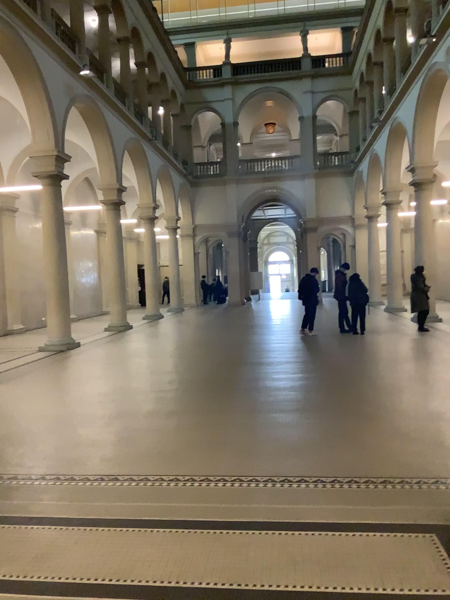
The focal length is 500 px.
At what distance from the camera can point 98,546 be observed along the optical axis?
295 cm

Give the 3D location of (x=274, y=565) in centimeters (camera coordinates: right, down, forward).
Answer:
(27, 146, 267)

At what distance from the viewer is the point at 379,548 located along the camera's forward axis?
9.21 feet

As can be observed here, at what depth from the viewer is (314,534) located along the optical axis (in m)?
3.00

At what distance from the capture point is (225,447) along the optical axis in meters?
4.48

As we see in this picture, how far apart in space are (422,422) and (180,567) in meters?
2.99

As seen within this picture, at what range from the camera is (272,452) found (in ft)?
14.2

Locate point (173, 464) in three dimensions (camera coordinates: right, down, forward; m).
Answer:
(-0.42, 1.43, 4.16)

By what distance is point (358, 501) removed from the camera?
11.1ft

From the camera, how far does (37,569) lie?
2719 mm

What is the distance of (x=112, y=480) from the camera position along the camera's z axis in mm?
3873

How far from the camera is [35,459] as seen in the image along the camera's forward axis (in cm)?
428

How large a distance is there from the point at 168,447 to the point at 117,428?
2.36ft

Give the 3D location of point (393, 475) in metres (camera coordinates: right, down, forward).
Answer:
(1.27, 1.37, 3.72)
